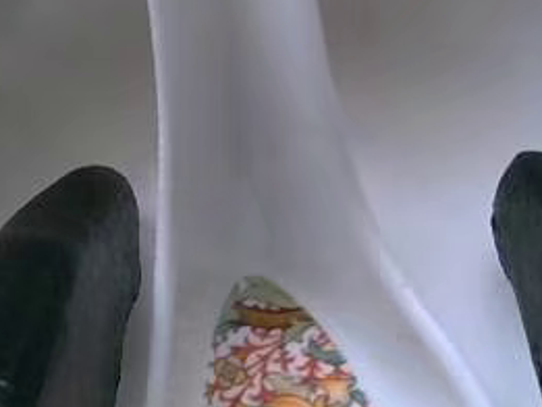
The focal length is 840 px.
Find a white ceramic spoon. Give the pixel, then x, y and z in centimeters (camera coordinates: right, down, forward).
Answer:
(268, 331), at (0.0, 1.7, 11.2)

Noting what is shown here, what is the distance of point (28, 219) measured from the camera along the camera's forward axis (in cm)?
8.0

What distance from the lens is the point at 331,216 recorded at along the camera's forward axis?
0.111 metres

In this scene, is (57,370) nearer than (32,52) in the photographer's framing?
Yes

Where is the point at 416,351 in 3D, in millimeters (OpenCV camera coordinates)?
(19, 19, 112)

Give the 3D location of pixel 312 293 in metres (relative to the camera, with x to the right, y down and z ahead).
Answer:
(0.005, 0.012, 0.113)

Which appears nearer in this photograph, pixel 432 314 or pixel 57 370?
pixel 57 370

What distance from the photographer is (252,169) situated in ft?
0.354

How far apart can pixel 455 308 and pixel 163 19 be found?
0.174ft

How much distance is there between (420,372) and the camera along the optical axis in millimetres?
111

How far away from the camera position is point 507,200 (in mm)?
95

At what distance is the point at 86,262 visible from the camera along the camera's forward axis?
0.077 metres

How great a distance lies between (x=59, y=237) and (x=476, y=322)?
0.059 meters

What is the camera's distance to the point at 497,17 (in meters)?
0.107

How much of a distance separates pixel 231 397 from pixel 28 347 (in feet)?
0.162

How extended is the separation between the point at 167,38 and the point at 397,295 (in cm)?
4.5

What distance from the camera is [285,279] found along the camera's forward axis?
0.113 metres
